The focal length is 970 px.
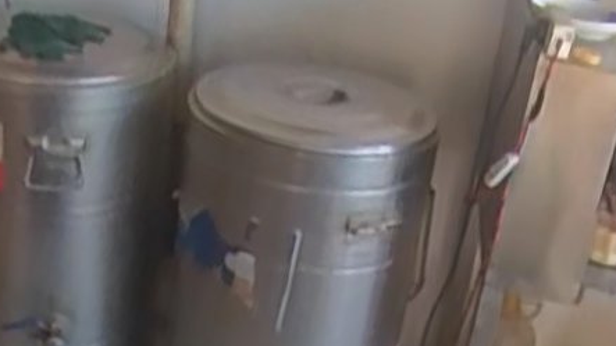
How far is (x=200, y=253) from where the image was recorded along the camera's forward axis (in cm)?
163.7

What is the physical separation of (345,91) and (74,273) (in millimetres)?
600

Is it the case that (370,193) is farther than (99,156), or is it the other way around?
(99,156)

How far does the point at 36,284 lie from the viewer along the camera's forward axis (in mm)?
1741

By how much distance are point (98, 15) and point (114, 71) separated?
9.15 inches

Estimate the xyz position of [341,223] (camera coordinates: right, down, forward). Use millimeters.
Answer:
(53, 79, 1539)

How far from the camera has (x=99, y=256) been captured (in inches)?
69.92

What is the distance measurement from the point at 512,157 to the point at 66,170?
72.2 cm

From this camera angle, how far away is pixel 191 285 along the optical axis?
1678 millimetres

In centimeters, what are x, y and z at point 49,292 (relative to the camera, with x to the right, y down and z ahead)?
(-47.0, 21.7, 175.6)

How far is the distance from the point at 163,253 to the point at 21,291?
0.256m

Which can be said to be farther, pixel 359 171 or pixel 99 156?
pixel 99 156

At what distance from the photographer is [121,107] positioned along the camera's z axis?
5.383ft

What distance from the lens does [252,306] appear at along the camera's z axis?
1.597 meters

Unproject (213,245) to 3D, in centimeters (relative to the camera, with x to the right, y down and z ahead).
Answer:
(-15.7, 12.0, 161.1)

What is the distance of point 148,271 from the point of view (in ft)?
5.690

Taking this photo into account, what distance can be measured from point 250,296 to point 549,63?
0.603 m

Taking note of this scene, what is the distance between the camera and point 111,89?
164.1 centimetres

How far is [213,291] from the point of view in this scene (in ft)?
5.394

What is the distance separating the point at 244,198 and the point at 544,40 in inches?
20.76
